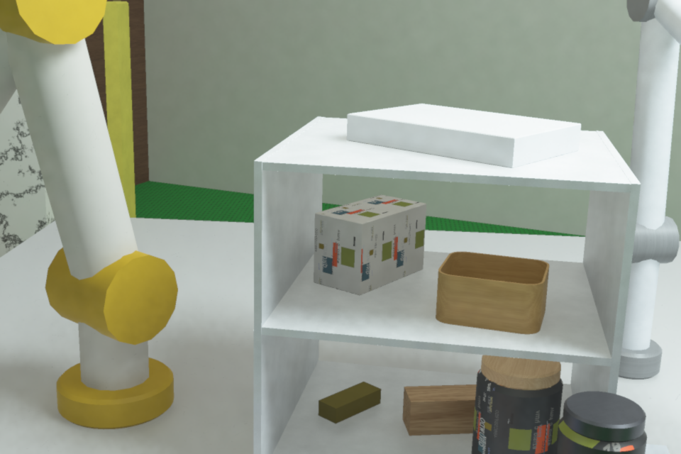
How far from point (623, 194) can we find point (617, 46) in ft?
10.975

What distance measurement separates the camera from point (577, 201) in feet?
13.520

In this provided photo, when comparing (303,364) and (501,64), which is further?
(501,64)

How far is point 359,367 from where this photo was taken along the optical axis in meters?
1.132

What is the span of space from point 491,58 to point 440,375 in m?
3.209

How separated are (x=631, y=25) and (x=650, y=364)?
304.2 cm

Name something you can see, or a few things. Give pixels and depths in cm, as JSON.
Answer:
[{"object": "box", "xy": [369, 243], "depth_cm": 92.1}]

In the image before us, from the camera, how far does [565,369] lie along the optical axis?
1.163 m

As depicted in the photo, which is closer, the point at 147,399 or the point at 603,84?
the point at 147,399

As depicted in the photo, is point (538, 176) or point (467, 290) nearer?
point (538, 176)

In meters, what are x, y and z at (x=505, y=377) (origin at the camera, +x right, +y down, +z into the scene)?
(0.153, 0.140, 0.835)

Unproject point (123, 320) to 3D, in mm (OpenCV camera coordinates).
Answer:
(-229, 100, 950)

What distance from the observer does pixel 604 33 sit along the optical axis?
3.908 m

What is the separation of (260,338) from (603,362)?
309 mm

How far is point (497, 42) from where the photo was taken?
4.096 m

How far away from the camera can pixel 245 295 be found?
140.4 centimetres

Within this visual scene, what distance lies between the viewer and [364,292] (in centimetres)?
93.1

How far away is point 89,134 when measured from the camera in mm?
892
